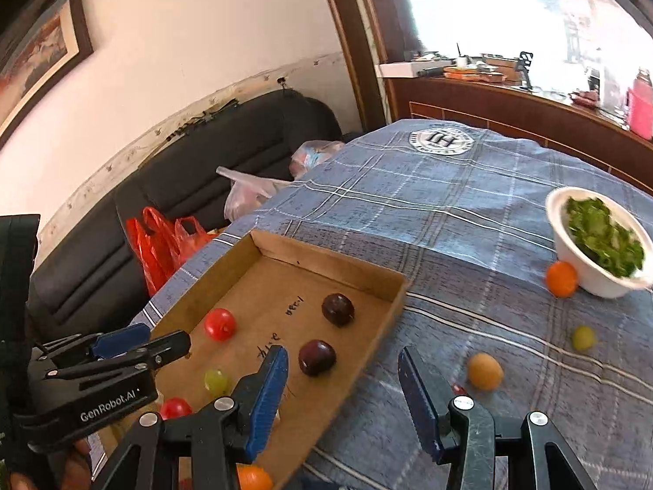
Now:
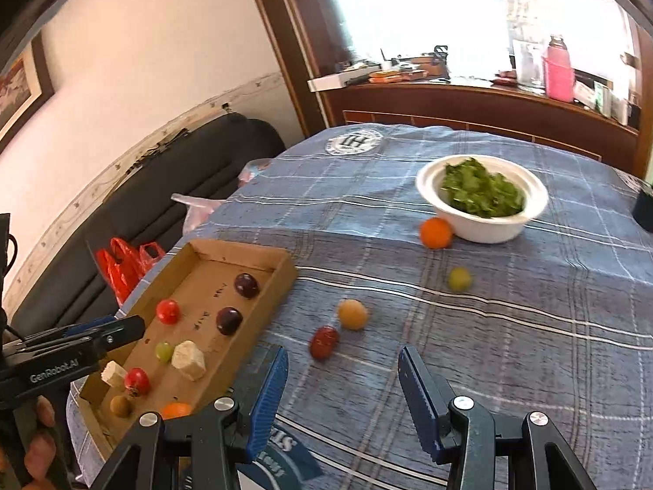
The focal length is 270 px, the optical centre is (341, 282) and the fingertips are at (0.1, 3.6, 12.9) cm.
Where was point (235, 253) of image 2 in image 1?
[317, 259]
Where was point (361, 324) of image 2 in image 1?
[494, 385]
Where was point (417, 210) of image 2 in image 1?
[533, 242]
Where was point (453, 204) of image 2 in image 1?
[584, 250]
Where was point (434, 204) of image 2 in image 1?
[567, 245]
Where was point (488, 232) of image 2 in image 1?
[612, 289]
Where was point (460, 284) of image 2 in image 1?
[584, 344]
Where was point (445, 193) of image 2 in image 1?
[574, 234]
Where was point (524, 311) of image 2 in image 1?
[628, 379]
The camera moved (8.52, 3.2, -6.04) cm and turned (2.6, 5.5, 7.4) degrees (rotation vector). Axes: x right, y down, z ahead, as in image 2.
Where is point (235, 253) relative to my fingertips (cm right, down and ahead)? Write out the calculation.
Match in image 1: (317, 259)
Lens distortion: too large to triangulate
Depth by eye ≈ 32.5 cm
Right of the camera ≈ -13.5 cm
Down from the camera ≈ -3.7 cm
From the fingertips = (right, down, depth) - fingertips = (-13.5, -3.7, 32.5) - (0.1, 3.6, 12.9) = (-13.6, -7.3, 19.6) cm
If I closed now, would that point be between the fingertips? no
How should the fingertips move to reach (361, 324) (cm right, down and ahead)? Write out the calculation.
Match in image 1: (494, 385)
Lens distortion: too large to triangulate
Depth by eye ≈ 22.6 cm
Right of the camera = (x - centre x) * depth / focal length = (361 - 341) * 22.6 / 270 = 1.7 cm
Down from the camera = (y - centre y) * depth / focal length = (324 - 282) * 22.6 / 270 = 3.5 cm
From the fingertips = (right, down, depth) - fingertips = (1.7, 3.5, 22.6) - (0.1, 3.6, 12.9) = (1.6, -0.1, 9.7) cm
If I closed now, would that point be between the fingertips? no
